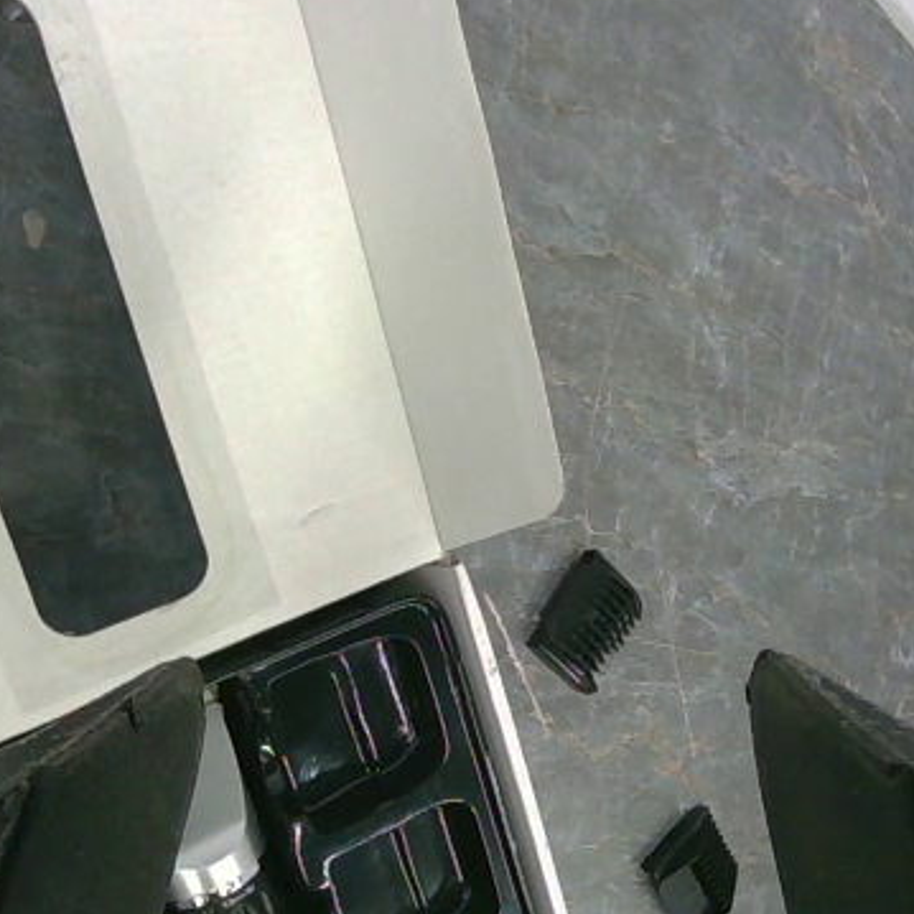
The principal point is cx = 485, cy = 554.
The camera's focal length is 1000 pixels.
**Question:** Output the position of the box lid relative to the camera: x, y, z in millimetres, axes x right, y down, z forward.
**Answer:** (-58, -124, 271)

